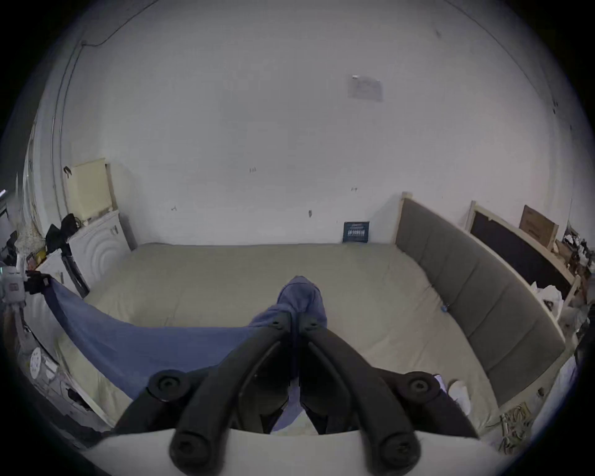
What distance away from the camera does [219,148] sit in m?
0.915

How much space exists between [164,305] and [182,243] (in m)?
0.723

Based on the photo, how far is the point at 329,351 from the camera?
66 mm

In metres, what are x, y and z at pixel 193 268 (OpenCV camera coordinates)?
(-0.587, 0.171, 0.871)

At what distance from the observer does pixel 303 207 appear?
107.8 cm

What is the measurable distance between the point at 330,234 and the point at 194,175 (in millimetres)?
988

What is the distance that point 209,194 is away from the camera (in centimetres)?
103.9

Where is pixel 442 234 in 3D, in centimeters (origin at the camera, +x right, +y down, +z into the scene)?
(64.6, -1.6, 61.0)

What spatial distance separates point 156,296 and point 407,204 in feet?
4.798

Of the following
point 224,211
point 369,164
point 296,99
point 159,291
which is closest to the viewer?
point 159,291

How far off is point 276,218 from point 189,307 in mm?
722

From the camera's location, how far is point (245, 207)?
107.6 cm

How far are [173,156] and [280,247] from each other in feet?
3.202

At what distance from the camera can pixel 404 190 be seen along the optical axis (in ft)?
3.282

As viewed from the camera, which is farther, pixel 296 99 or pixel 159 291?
pixel 296 99

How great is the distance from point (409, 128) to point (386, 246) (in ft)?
2.589

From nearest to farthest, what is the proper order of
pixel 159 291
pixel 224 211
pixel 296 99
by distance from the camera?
pixel 159 291 < pixel 296 99 < pixel 224 211

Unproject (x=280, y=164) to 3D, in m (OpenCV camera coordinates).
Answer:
(-0.100, -0.431, 0.965)

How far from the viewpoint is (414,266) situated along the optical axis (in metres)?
0.776

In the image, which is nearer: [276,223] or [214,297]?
[214,297]

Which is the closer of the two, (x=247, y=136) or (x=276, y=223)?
(x=247, y=136)

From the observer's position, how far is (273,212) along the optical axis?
3.588ft

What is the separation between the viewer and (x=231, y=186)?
101.9 centimetres
